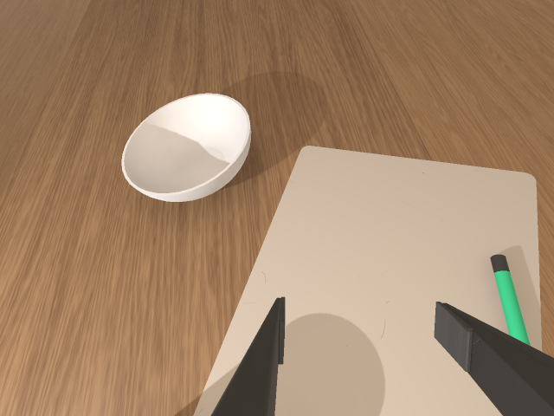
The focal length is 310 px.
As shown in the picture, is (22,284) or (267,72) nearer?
(22,284)

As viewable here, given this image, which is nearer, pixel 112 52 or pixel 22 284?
pixel 22 284

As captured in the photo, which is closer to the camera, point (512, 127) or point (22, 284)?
point (22, 284)

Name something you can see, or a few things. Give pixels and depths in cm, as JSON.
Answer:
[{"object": "bowl", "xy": [188, 147], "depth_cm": 41.1}, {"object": "pen", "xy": [509, 298], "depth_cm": 23.7}]

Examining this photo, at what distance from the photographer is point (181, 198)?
317 millimetres

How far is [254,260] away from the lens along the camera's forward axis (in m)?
0.311

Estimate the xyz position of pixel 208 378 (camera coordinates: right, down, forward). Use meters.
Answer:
(-0.058, 0.144, 0.263)

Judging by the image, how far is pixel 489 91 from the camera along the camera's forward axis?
140.4 cm

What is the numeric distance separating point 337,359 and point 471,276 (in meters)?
0.131

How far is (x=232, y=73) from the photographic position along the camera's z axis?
0.489 meters

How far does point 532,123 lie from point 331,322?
148.2cm

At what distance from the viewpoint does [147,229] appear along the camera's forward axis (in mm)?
361

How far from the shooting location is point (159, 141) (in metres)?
0.401

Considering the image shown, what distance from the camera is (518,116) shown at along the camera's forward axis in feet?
4.272

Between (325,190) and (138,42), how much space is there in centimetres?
52.1

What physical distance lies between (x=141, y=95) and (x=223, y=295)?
1.246ft

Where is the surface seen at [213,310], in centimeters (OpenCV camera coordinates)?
(-6.0, 9.6, 29.3)

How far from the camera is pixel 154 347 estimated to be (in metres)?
0.286
